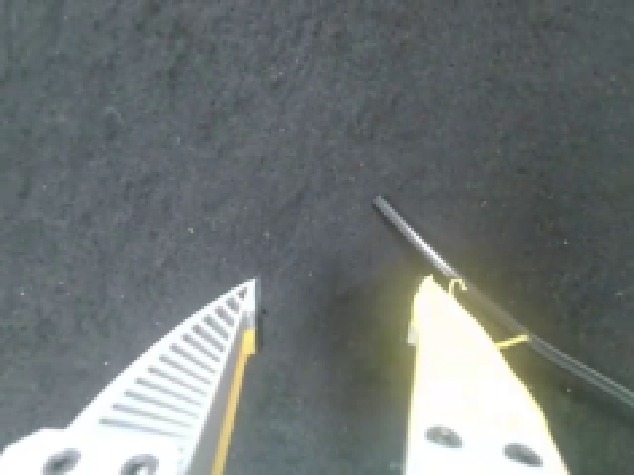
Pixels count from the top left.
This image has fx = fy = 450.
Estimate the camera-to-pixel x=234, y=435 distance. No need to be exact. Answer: 6 inches.
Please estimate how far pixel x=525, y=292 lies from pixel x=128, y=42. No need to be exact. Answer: 7 inches.
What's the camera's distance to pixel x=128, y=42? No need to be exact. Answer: 7 inches.
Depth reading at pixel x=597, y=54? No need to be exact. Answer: 7 inches.
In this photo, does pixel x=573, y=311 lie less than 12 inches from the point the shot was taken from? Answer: Yes.
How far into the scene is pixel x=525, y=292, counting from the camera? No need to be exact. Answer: 7 inches.
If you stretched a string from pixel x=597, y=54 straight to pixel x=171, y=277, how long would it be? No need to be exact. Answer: 7 inches.
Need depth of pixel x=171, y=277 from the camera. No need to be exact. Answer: 6 inches.
